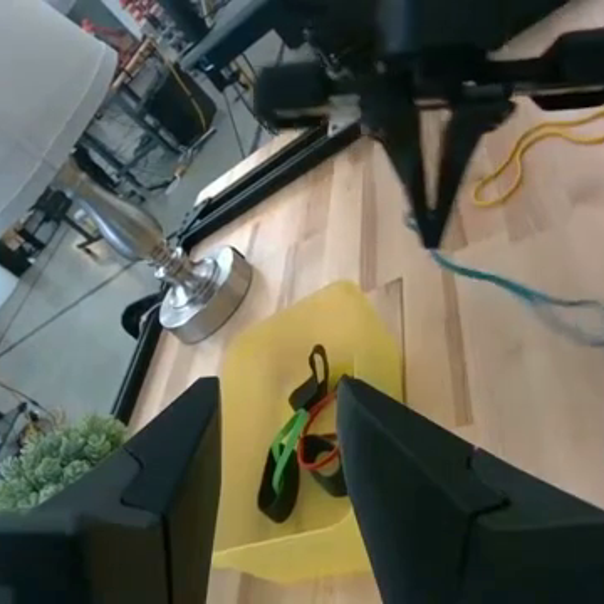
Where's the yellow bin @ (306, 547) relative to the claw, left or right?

Right.

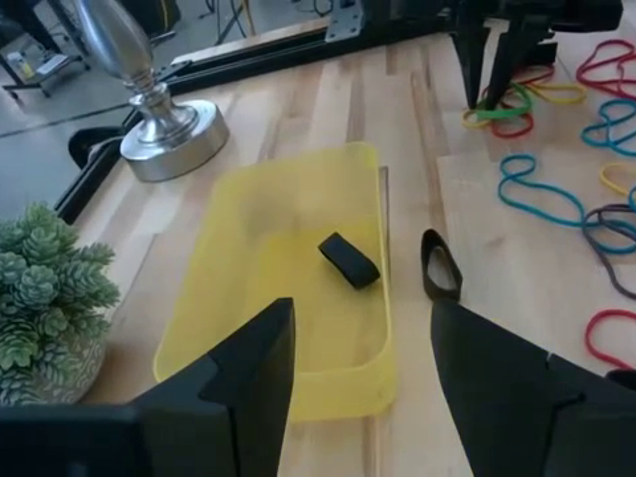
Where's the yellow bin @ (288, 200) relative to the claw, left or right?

Left.

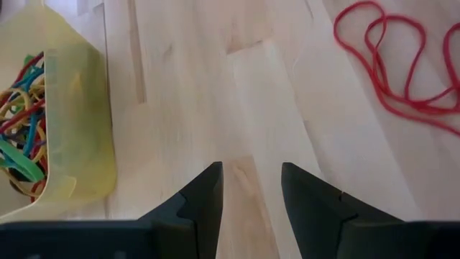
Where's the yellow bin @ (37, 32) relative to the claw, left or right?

Left.

